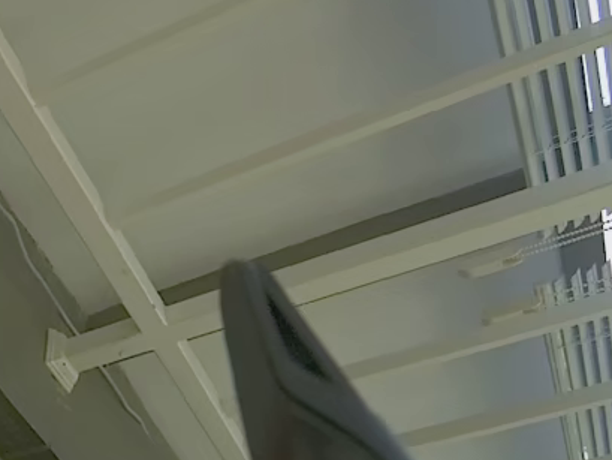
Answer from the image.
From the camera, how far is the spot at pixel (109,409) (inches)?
45.2 in
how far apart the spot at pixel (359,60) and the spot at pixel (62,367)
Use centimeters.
58.9 cm
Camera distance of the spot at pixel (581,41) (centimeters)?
87.6 cm
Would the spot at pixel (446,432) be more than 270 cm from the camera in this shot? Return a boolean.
false
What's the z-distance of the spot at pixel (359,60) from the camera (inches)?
42.6 in
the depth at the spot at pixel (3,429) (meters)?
0.851 m
